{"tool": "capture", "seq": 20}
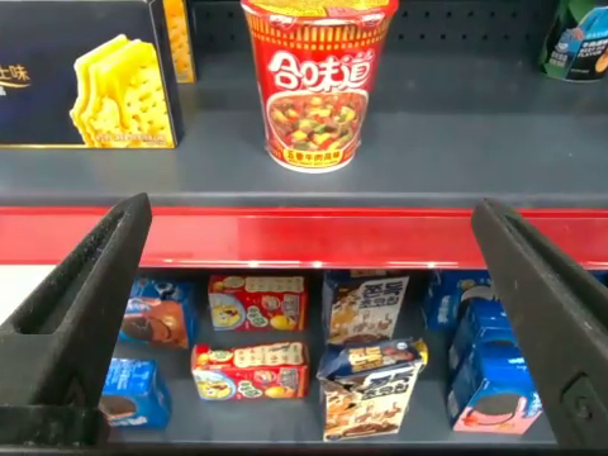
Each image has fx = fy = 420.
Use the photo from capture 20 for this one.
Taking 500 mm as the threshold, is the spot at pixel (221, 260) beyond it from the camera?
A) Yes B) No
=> B)
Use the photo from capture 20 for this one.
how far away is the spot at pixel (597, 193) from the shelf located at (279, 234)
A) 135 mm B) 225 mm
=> B)
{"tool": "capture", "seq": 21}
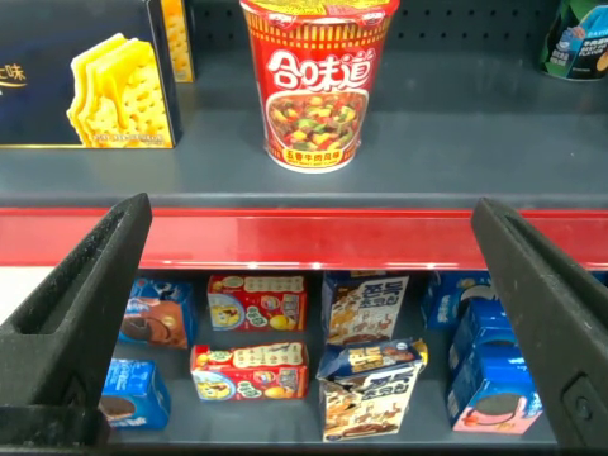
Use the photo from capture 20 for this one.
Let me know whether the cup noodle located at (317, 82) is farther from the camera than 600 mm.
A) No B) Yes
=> A)
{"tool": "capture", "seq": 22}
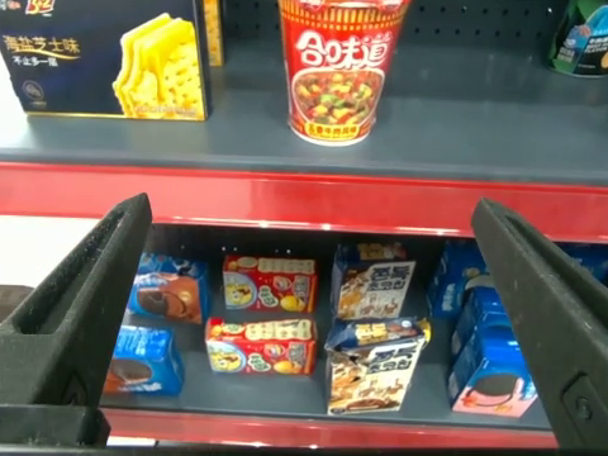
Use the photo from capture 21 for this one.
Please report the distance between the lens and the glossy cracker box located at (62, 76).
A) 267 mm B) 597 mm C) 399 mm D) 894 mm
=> A)
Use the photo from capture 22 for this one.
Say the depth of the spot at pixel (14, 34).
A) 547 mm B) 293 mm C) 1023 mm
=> B)
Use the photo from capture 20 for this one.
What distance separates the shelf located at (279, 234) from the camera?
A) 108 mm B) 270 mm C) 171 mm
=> B)
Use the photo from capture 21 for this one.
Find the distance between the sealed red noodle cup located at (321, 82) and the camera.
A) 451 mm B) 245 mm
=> B)
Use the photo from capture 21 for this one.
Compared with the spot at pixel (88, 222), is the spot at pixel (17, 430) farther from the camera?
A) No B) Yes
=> A)
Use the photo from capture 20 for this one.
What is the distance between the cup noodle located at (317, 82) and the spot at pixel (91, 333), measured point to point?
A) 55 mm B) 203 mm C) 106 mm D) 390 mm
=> B)
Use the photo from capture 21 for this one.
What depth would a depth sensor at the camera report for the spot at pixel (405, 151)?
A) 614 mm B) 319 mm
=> B)
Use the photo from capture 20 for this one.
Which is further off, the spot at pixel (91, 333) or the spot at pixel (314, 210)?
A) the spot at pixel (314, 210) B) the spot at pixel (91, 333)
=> A)
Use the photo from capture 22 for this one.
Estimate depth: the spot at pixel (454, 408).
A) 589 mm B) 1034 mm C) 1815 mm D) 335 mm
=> A)
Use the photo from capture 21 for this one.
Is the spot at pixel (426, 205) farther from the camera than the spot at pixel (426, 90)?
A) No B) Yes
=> A)
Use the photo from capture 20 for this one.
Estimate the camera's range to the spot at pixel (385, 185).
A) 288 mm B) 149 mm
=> A)
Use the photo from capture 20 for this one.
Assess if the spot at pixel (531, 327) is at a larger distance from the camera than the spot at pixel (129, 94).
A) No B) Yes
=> A)
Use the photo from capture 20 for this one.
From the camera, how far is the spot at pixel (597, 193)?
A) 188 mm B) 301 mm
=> B)
